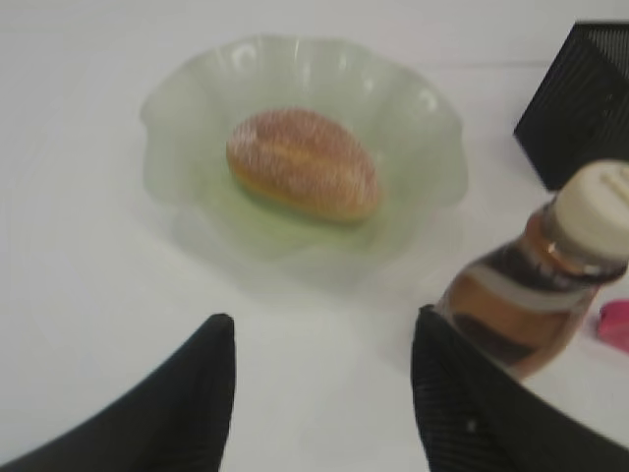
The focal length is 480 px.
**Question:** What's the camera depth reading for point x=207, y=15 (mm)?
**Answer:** 483

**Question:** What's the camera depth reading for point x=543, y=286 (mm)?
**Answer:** 185

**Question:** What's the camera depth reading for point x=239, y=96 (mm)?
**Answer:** 372

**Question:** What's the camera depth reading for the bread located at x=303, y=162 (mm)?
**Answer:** 295

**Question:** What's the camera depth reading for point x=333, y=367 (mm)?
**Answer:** 282

